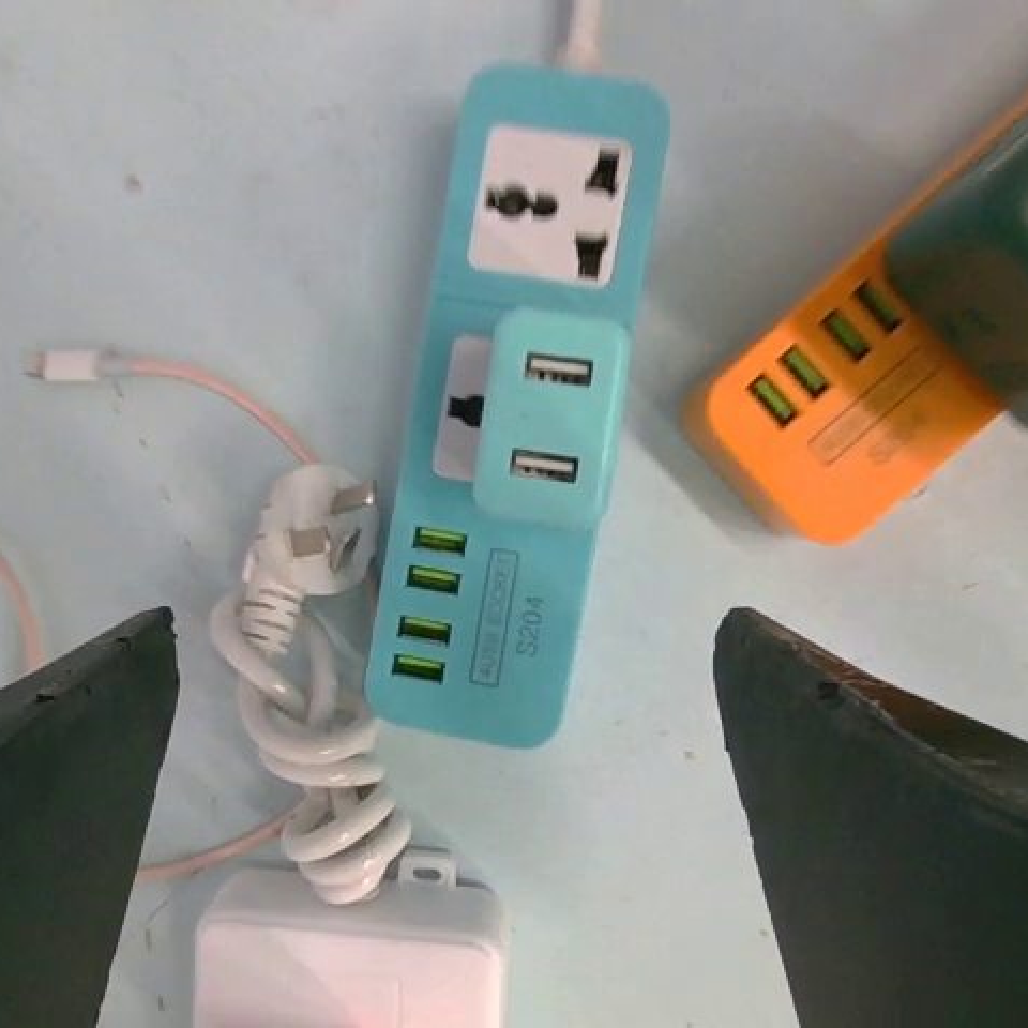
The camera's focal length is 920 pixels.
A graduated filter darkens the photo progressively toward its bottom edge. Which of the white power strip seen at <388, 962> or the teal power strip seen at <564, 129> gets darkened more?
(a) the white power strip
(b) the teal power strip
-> (a) the white power strip
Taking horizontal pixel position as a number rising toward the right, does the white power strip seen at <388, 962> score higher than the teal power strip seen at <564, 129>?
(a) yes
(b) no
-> (b) no
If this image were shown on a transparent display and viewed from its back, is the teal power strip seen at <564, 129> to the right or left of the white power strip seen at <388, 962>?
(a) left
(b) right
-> (a) left
